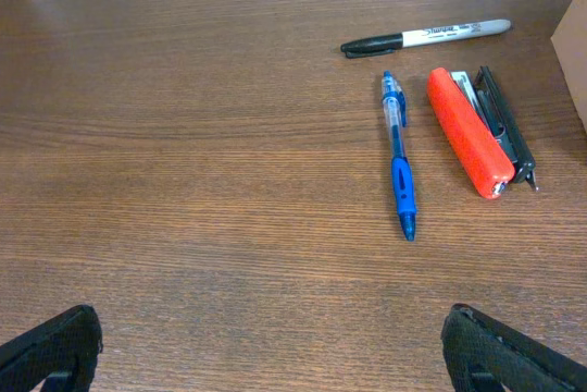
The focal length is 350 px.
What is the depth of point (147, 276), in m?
0.224
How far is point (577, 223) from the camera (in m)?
0.200
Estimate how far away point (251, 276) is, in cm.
21.3
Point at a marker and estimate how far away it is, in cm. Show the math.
Position in the image: (377, 45)
Edge pixels: (343, 51), (510, 23)
Span in the image = sqrt((510 - 343)^2 + (51 - 23)^2) = 169 px
Physical span ≈ 13.6 cm
Distance = focal length * physical span / span in the image = 350 * 13.6 / 169 = 28.2 cm
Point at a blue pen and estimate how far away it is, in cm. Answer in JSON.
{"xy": [395, 97], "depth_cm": 25.9}
